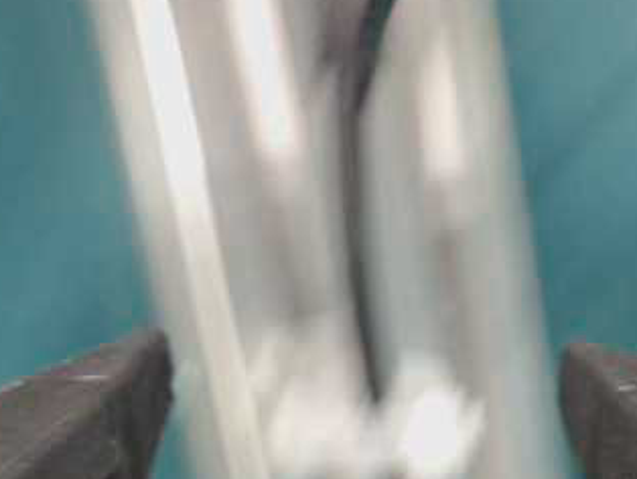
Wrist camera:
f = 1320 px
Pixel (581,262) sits 0.29 meters from the camera.
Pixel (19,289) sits 0.23 meters from the camera.
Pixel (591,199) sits 0.29 meters from the camera.
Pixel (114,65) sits 0.24 meters from the camera.
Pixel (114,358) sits 0.14 meters from the camera.
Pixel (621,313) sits 0.29 meters from the camera.
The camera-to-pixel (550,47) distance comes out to 0.28 meters.
